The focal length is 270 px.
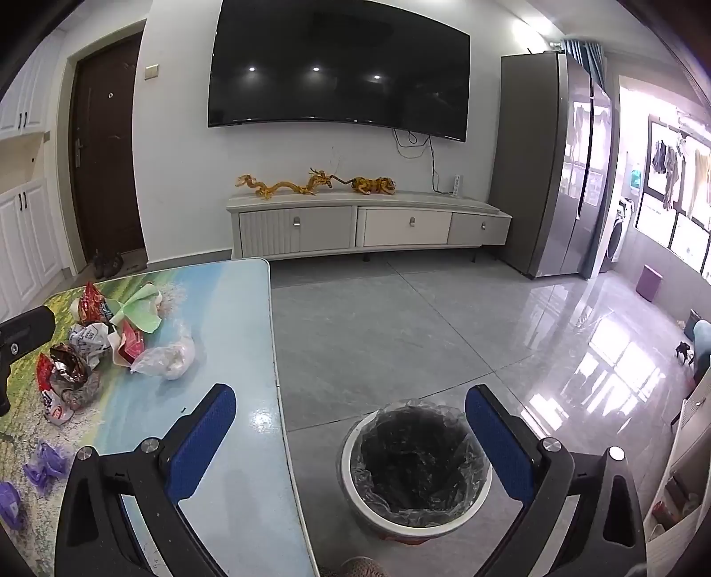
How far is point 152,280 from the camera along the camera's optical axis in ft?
1.324

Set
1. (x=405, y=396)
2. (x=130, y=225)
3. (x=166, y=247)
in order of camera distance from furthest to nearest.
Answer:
(x=130, y=225), (x=166, y=247), (x=405, y=396)

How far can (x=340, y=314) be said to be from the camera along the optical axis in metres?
1.165

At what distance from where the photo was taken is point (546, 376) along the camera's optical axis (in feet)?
2.917

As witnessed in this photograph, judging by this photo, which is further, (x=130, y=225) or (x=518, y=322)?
(x=130, y=225)

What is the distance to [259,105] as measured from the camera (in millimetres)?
1039

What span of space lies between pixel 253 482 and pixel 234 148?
1525 millimetres

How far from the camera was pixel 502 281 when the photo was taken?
1.603 m

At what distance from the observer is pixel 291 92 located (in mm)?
1050

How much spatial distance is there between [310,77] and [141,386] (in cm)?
151.6

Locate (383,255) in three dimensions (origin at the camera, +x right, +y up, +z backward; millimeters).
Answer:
(210, 351, -1749)

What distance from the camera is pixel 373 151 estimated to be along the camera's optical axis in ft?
4.701

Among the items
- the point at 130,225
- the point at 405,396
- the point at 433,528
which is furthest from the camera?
the point at 130,225

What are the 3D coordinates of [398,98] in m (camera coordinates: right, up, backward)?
(0.274, 1.223, -1.216)

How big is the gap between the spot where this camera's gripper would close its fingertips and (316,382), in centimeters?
74.9

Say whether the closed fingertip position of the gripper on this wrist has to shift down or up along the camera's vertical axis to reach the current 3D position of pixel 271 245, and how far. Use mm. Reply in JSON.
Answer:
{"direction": "up", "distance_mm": 349}

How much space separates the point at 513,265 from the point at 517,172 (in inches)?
27.71

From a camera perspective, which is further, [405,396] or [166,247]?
[166,247]

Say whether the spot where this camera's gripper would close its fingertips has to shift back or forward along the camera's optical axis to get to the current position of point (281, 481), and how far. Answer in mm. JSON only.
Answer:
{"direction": "forward", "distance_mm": 40}

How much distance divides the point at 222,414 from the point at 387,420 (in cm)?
39.1

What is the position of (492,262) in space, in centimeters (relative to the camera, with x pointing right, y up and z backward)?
(107.7, 36.1, -186.3)

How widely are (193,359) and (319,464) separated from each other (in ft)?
1.608

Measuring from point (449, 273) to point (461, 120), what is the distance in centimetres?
105.7

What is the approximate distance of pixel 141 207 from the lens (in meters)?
1.153

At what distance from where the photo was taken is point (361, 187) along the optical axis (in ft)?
4.574

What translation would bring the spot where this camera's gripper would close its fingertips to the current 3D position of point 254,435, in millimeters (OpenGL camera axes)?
(-81, -68, -71)
